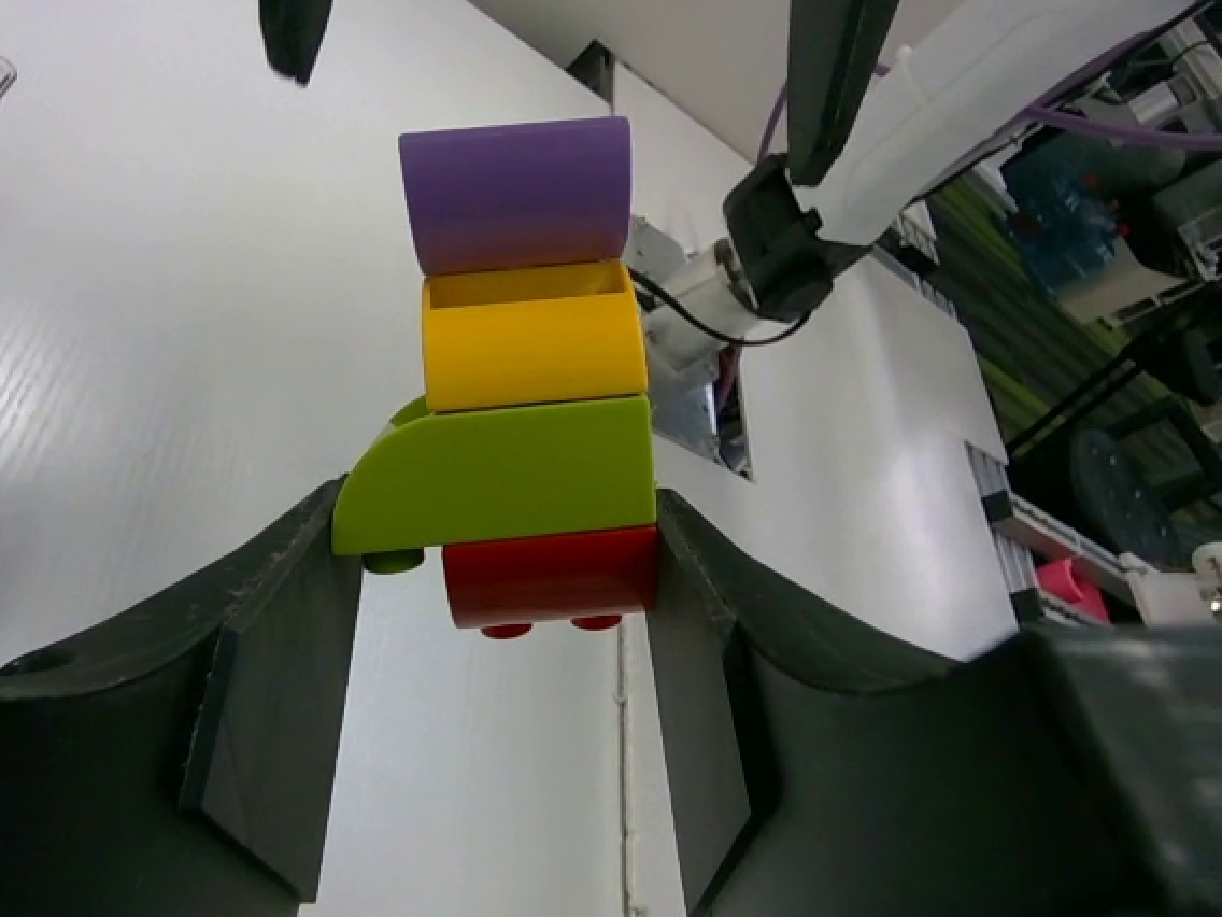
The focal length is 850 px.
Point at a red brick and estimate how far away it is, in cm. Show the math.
Location: (553, 577)
Opposite edges: (449, 591), (654, 571)
Size in the image = sqrt((654 - 449)^2 + (591 - 571)^2) = 206 px
Physical size ≈ 3.1 cm
Distance = focal length * physical size / size in the image = 850 * 3.1 / 206 = 12.8 cm
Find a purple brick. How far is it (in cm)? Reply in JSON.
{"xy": [517, 192], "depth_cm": 11.9}
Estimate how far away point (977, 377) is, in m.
1.035
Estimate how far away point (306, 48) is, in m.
0.133
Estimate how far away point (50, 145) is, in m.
0.391
